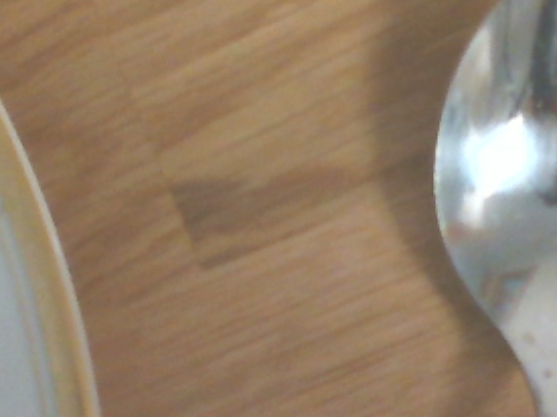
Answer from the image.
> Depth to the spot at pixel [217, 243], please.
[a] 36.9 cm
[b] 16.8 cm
b
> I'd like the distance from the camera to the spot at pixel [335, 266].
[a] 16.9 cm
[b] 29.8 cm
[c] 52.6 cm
a
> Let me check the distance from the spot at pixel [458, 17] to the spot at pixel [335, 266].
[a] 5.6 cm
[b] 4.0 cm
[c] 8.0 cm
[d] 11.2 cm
b
